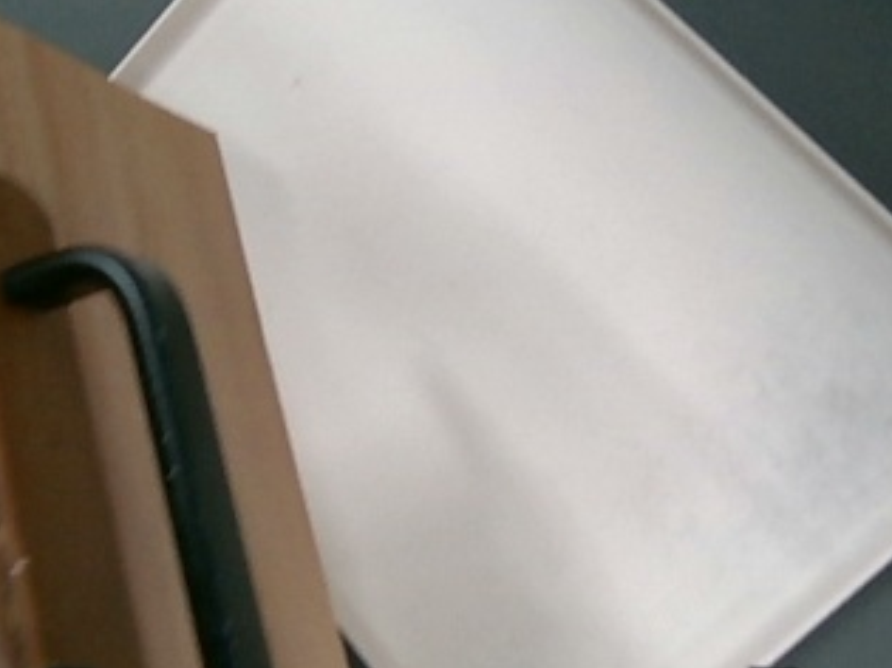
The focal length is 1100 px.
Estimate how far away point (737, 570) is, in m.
0.41
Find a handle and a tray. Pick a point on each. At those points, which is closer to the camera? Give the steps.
Handle: pixel (199, 542), depth: about 18.3 cm
Tray: pixel (610, 372), depth: about 43.2 cm
Compare the depths: 18.3 < 43.2
Answer: handle
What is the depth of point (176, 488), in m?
0.18
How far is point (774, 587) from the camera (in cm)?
40.6
